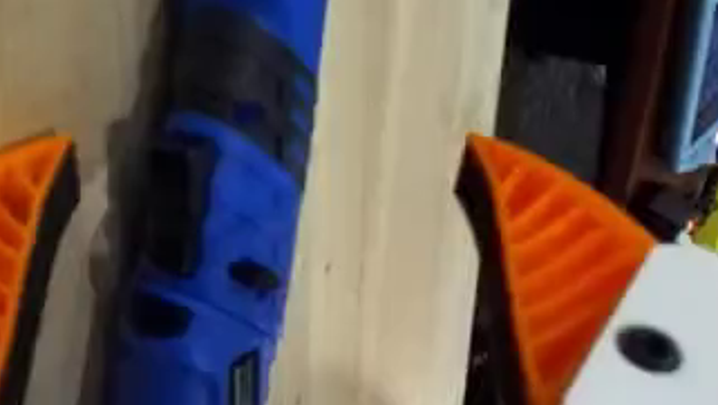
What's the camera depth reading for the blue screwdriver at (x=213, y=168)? Around 203 millimetres.
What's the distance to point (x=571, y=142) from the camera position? Close to 2600 millimetres.
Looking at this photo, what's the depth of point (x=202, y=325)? Depth: 206 millimetres.
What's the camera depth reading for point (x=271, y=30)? Depth: 209 millimetres.
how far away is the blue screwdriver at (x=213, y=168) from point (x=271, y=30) Straight line: 39 millimetres.
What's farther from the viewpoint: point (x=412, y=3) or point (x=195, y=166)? Point (x=412, y=3) is the more distant one.
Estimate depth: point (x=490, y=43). 366 millimetres from the camera.
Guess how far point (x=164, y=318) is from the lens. Maybe 205 millimetres.
